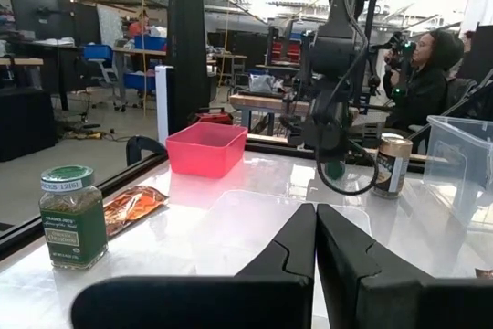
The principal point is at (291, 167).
Tell me the x, y, z offset in centimeters from the gripper's fingertips to the green-lidded jar, along camera axes x right, y up, z backward. (-23.3, -1.9, -18.8)
I'm trying to figure out where the green lid is compared to the tips of the gripper fingers. Can you give me x, y, z in centimeters? The axes follow the camera: x right, y up, z backward. (-23.1, 0.8, -18.1)
